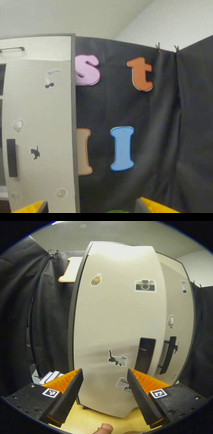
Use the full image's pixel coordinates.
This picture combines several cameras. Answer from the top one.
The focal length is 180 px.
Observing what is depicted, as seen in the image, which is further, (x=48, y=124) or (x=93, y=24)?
(x=93, y=24)

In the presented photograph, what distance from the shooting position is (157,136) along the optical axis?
1.110 metres

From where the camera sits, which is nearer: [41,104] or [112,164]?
[41,104]

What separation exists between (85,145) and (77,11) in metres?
2.147

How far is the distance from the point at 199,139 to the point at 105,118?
0.628 metres

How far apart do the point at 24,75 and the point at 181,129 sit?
3.463ft

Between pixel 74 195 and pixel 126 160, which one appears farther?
pixel 126 160

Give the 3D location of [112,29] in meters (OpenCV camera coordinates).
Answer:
(0.120, -1.476, 2.715)

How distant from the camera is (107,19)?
7.930 feet

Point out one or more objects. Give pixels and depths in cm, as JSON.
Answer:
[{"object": "white cabinet", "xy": [17, 52], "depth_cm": 64.0}]

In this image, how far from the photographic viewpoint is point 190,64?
1193 mm

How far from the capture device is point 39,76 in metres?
0.642

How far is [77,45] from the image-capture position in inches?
44.11

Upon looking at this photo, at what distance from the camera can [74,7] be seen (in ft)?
6.691

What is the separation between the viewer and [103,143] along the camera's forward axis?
1.024 m

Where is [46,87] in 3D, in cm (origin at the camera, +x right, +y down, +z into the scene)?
(-22.5, -8.5, 64.1)

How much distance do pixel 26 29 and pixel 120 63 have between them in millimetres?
2013

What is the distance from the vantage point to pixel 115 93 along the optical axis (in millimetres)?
1105
